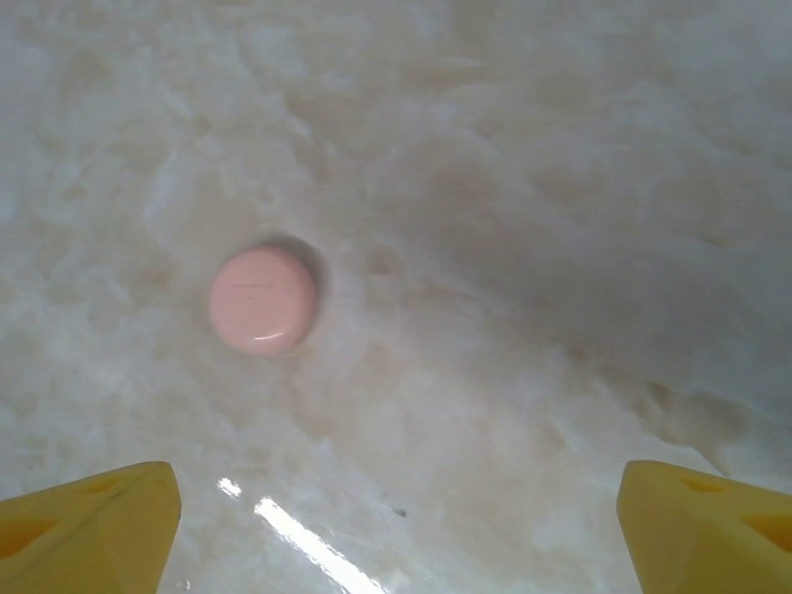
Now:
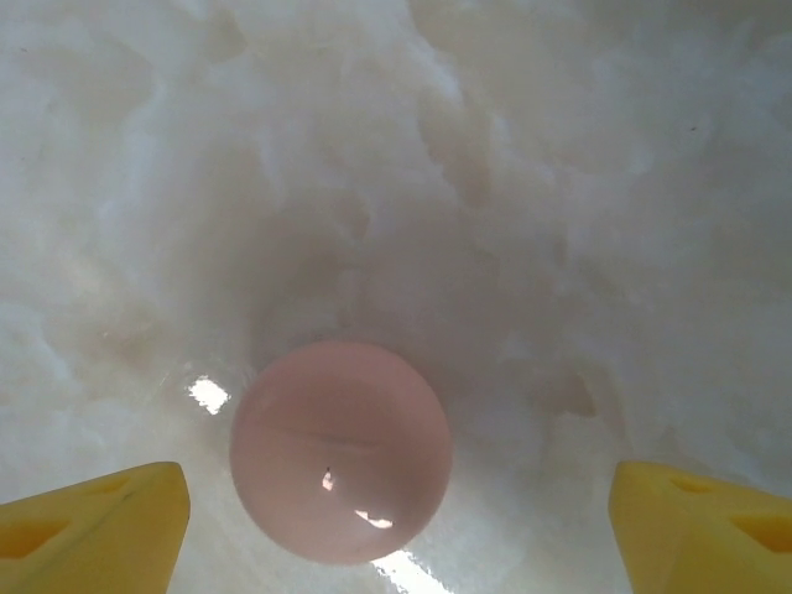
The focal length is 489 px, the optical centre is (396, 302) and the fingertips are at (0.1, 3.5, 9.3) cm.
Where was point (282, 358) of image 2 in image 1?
[232, 260]
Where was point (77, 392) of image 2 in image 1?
[132, 306]
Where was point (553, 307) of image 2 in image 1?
[363, 224]
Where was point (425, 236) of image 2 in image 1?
[300, 201]
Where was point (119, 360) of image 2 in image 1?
[153, 284]
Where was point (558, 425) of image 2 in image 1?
[372, 281]
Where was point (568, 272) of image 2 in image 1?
[368, 206]
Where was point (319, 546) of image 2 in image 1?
[251, 339]
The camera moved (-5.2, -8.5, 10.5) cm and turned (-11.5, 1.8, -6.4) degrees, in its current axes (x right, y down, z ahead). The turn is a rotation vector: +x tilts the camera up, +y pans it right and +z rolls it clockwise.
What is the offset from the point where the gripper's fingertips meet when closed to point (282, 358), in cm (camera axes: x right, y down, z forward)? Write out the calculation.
Same point in image 1: (232, 260)
Lens distortion: small
Corrected for the turn = (232, 260) rotated by (11.5, -1.8, 6.4) degrees = (219, 137)
Parallax in y = 137 - 358 = -221 px
Pixels from centre = 137 - 302 = -165 px
Depth = (focal length × move down - pixels from centre × move ahead) / parallax = (489 × (-8.5) - (-165) × 10.5) / (-221) = (-4156.5 - (-1732.5)) / (-221) = -2424 / (-221) = 11.0 cm
Right of the camera = (x - centre x) × depth / focal length = (282 - 396) × 11.0 / 489 = -2.6 cm
Down from the camera = (y - centre y) × depth / focal length = (358 - 302) × 11.0 / 489 = 1.3 cm
From the fingertips = (right, down, depth) - fingertips = (-2.6, 1.3, 11.0) - (0.1, 3.5, 9.3) = (-2.7, -2.2, 1.7) cm
Would closing now pinch that exact spot? no
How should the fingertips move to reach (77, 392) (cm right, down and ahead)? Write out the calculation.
Same point in image 1: (132, 306)
Lens distortion: small
Corrected for the turn = (132, 306) rotated by (11.5, -1.8, 6.4) degrees = (112, 174)
Parallax in y = 174 - 392 = -218 px
Pixels from centre = 174 - 302 = -128 px
Depth = (focal length × move down - pixels from centre × move ahead) / parallax = (489 × (-8.5) - (-128) × 10.5) / (-218) = (-4156.5 - (-1344)) / (-218) = -2812.5 / (-218) = 12.9 cm
Right of the camera = (x - centre x) × depth / focal length = (77 - 396) × 12.9 / 489 = -8.4 cm
Down from the camera = (y - centre y) × depth / focal length = (392 - 302) × 12.9 / 489 = 2.4 cm
From the fingertips = (right, down, depth) - fingertips = (-8.4, 2.4, 12.9) - (0.1, 3.5, 9.3) = (-8.5, -1.1, 3.6) cm
Would closing now pinch that exact spot? no
